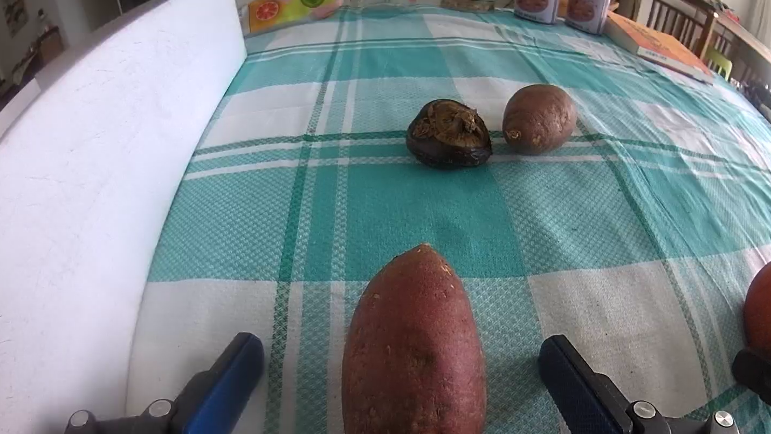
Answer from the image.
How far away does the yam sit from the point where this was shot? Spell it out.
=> Seven centimetres
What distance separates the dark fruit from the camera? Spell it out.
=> Fifteen centimetres
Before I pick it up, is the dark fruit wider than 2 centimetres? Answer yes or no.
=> Yes
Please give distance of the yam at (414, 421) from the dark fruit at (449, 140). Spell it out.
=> Twelve centimetres
